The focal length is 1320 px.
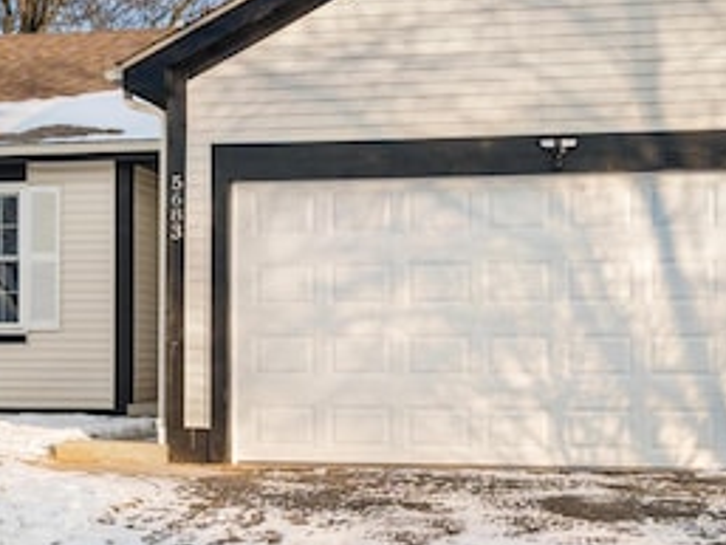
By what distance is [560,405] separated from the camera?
10.4 meters

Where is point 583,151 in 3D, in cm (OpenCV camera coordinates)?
(170, -95, 1032)

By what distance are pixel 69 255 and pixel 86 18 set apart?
17.8 m

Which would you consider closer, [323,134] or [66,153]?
[323,134]

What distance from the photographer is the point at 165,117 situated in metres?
10.9

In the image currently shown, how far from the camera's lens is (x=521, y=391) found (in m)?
10.5

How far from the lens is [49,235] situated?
1377 centimetres

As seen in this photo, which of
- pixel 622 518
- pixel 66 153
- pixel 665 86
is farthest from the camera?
pixel 66 153

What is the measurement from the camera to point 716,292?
1027 cm

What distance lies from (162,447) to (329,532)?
10.4ft

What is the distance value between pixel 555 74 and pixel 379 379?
9.11ft

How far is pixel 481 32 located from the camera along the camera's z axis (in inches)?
413

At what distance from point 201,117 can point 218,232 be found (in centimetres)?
97

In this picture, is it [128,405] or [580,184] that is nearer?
[580,184]

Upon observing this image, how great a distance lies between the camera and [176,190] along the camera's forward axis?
10810mm

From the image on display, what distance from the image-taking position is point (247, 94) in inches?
424

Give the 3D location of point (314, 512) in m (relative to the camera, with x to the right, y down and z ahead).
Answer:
(-0.32, 1.56, 8.68)

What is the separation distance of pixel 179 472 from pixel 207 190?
228 cm

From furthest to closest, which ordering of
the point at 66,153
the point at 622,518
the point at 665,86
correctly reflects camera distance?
the point at 66,153 > the point at 665,86 > the point at 622,518

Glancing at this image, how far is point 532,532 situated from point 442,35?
168 inches

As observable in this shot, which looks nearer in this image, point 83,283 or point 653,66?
point 653,66

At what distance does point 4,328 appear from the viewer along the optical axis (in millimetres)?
13828

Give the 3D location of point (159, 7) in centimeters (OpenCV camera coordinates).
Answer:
(-480, -627, 3073)
